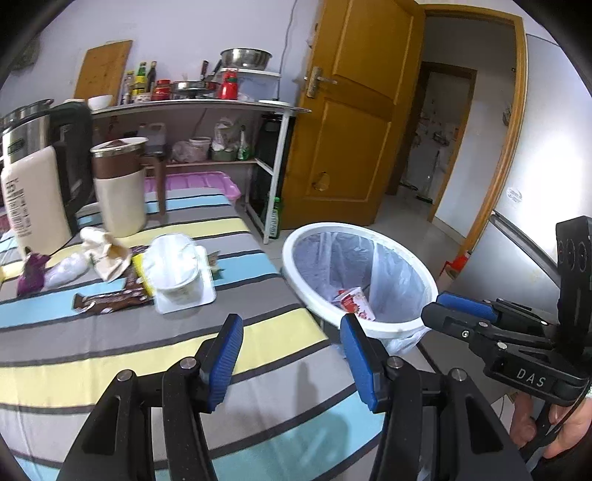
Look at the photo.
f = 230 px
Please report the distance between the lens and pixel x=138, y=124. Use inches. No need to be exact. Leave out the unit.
33
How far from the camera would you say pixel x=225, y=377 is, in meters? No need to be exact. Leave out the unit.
0.08
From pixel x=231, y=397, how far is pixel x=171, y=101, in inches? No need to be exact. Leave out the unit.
36
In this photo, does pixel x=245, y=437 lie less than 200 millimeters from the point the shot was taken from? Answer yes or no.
Yes.
